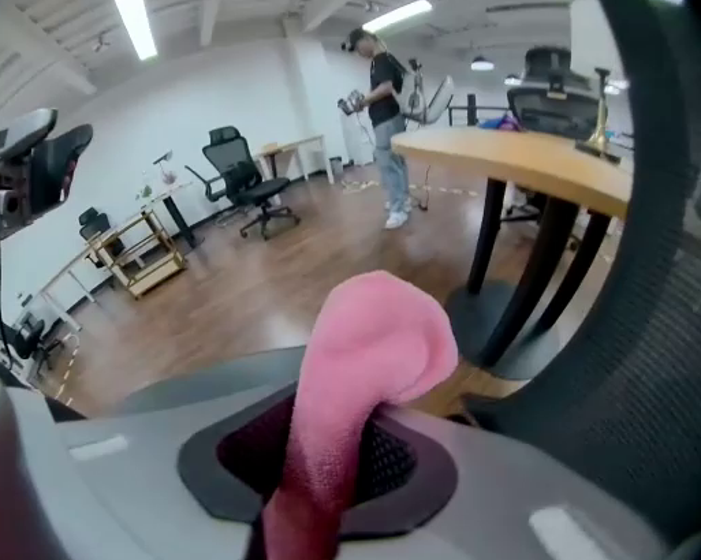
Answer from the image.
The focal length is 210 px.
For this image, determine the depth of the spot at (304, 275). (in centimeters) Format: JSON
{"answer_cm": 132.2}
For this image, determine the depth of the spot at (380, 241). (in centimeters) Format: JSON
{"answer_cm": 148.7}
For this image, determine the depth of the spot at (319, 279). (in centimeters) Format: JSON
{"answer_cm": 126.2}
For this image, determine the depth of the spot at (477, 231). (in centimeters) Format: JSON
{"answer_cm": 140.6}
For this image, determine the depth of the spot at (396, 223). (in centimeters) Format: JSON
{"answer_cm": 159.7}
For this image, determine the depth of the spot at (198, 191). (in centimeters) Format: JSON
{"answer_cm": 263.7}
